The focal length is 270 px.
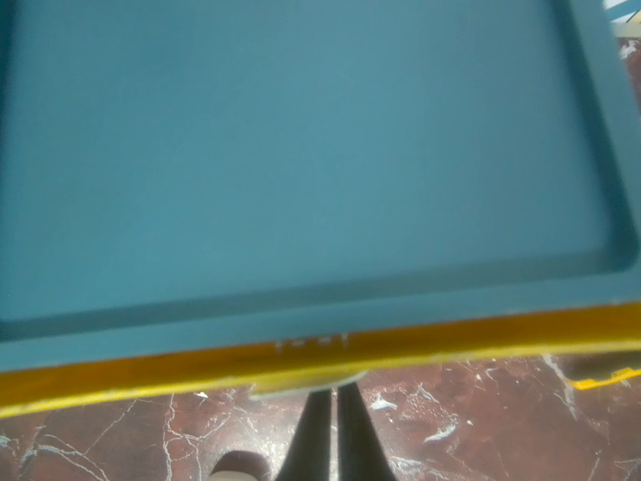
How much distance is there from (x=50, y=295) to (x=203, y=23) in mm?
80

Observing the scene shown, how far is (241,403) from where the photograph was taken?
0.28m

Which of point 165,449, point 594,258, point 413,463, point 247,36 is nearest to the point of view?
point 594,258

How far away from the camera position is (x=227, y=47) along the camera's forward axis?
0.257ft

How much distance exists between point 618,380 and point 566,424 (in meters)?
0.07

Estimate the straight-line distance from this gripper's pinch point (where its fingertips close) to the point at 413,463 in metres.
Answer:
0.23

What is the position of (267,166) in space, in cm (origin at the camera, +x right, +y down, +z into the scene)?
(-1.4, -1.8, 7.0)

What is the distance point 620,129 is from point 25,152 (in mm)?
153

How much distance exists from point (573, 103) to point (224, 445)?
1.121 ft

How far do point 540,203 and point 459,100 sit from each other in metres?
0.03

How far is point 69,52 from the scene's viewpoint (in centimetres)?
8.4

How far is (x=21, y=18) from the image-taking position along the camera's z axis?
85 mm

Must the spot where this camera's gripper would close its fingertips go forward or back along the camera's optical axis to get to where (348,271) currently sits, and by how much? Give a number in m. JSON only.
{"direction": "back", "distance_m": 0.032}

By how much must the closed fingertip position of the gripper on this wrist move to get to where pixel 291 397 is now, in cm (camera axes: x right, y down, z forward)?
(-3.3, 9.6, 17.6)

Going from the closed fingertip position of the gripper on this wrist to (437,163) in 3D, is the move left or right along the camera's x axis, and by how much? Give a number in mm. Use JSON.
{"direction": "right", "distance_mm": 24}

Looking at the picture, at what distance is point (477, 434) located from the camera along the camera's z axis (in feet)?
0.84

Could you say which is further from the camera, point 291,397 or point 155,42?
point 291,397

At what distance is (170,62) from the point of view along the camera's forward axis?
80 millimetres

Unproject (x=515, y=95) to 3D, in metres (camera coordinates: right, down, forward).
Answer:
(0.051, -0.035, 0.067)

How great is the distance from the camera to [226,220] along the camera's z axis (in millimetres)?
69

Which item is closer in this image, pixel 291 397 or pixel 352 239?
pixel 352 239

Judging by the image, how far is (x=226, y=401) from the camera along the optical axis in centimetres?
27.9

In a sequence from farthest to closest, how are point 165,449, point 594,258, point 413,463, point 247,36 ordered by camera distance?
1. point 165,449
2. point 413,463
3. point 247,36
4. point 594,258

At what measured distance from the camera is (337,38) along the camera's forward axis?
0.07 metres

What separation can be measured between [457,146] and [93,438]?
0.40 meters

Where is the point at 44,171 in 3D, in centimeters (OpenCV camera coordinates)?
(-7.5, -1.8, 7.7)

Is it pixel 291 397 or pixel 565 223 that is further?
pixel 291 397
